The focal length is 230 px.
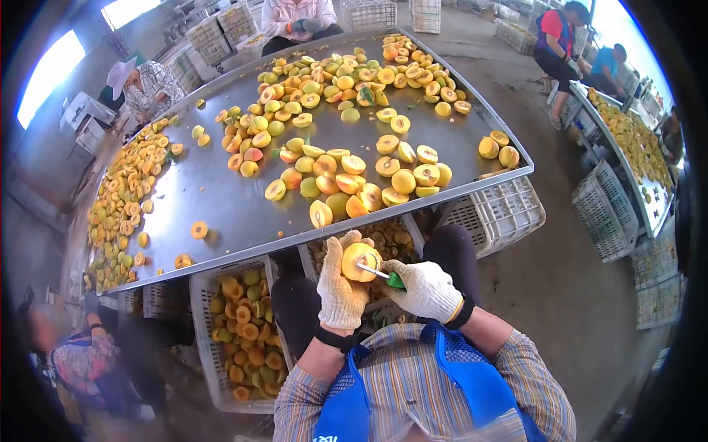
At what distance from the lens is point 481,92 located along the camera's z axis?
1234 millimetres

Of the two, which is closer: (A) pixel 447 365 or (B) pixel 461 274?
(A) pixel 447 365

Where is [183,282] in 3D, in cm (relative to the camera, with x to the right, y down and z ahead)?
(-81.0, 31.5, 87.7)

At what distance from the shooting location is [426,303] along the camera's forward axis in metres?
0.316

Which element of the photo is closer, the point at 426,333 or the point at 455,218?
the point at 426,333

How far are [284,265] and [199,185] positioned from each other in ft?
1.421

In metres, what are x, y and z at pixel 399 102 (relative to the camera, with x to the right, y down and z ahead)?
(0.185, -0.414, 0.712)

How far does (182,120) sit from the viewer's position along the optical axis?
2.989 feet

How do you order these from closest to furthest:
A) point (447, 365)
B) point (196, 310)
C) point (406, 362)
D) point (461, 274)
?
1. point (447, 365)
2. point (406, 362)
3. point (461, 274)
4. point (196, 310)

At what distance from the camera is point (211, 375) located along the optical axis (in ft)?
1.737

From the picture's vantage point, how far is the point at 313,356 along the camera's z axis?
0.310 m

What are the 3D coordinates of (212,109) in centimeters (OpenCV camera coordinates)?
(-67.0, -54.8, 88.2)

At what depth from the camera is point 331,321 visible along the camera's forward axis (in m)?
0.317

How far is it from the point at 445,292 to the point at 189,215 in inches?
30.27

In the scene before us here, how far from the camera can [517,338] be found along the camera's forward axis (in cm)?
26.4

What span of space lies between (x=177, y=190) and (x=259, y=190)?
1.363 feet

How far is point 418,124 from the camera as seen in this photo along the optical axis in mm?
654

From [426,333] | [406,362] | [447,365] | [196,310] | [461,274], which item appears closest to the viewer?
[447,365]

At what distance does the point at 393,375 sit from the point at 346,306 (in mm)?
131

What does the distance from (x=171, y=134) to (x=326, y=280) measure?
119.2 cm

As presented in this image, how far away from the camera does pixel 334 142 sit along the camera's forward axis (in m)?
0.672

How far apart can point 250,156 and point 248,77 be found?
0.675 m

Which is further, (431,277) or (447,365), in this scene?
(431,277)
